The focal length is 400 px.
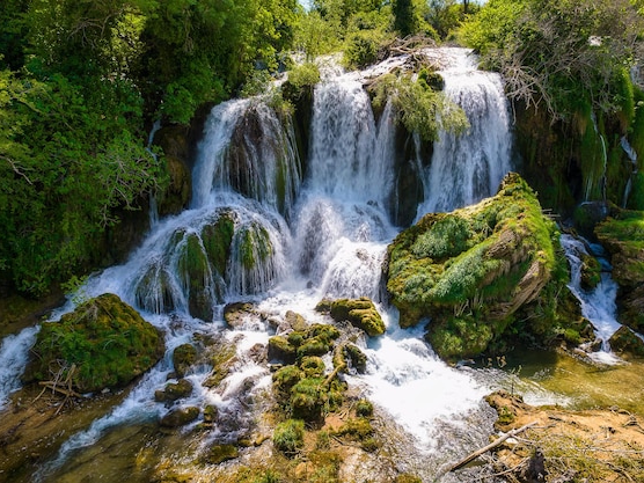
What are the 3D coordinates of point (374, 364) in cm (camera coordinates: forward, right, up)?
(917, 123, -285)

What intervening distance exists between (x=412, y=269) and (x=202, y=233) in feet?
20.4

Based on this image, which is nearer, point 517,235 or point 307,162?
point 517,235

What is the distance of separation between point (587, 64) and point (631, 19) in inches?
110

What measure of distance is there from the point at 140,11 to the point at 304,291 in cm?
926

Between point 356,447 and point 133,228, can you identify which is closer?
point 356,447

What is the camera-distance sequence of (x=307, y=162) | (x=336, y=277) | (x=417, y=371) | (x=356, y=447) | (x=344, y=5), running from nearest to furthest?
(x=356, y=447) < (x=417, y=371) < (x=336, y=277) < (x=307, y=162) < (x=344, y=5)

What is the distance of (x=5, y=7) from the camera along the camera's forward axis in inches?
456

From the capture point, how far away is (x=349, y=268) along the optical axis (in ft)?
39.4

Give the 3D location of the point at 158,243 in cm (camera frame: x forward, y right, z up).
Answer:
(1192, -488, -7)

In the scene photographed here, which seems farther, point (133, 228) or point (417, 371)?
point (133, 228)

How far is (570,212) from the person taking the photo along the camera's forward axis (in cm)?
1424

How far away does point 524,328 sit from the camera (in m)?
10.2

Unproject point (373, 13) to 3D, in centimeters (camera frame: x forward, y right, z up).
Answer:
(2368, 310, 1369)

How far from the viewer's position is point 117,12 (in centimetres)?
1079

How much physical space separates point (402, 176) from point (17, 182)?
11404 millimetres

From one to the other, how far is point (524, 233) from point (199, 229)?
8.98 m

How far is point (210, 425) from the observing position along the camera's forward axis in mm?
7543

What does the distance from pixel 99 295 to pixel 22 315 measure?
1743mm

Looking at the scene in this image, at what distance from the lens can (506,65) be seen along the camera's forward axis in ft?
46.8

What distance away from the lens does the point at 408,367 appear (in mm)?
9036

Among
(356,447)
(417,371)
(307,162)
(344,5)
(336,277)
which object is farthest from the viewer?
(344,5)

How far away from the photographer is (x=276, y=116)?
1447cm
